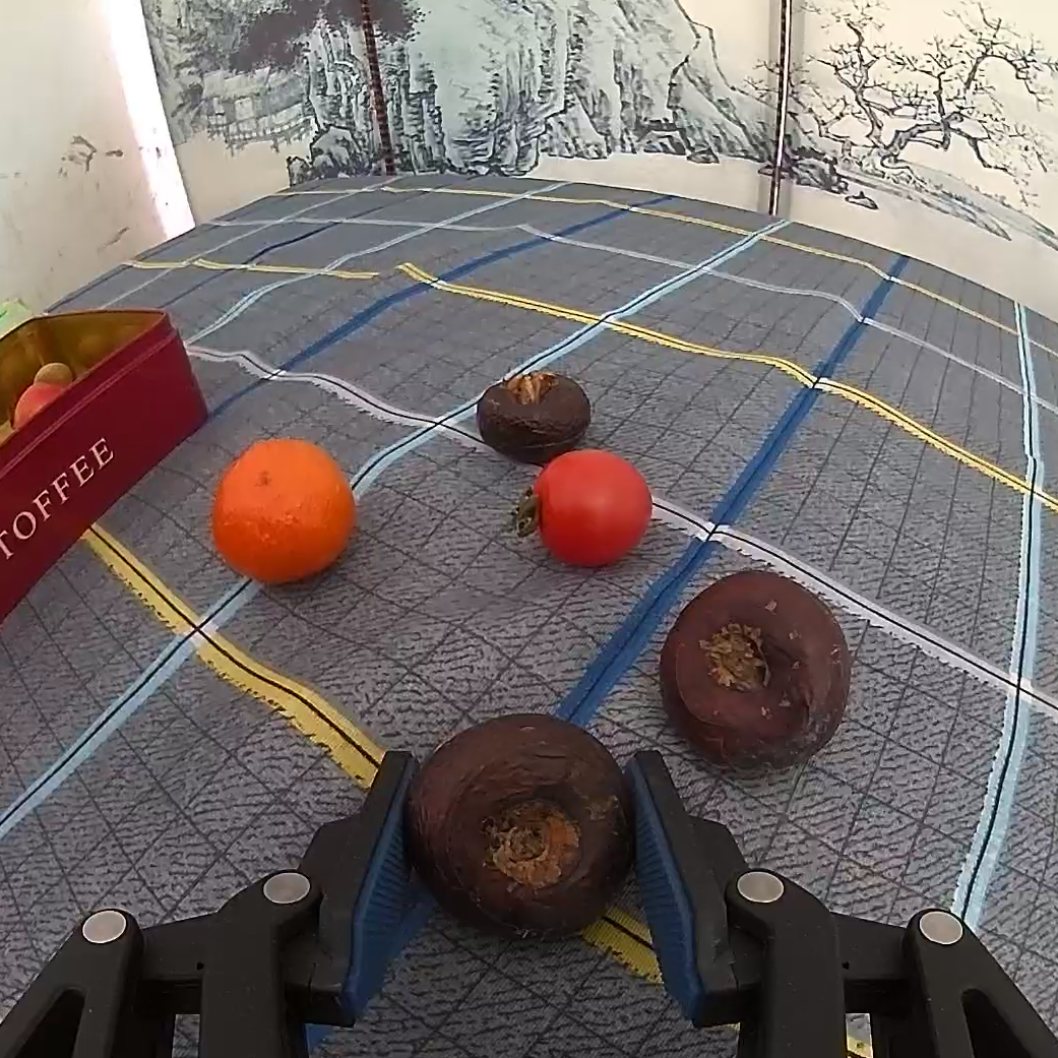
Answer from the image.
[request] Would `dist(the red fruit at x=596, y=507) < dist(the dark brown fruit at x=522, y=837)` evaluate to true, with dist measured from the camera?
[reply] No.
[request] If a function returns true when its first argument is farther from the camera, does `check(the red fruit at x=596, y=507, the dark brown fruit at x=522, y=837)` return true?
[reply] Yes.
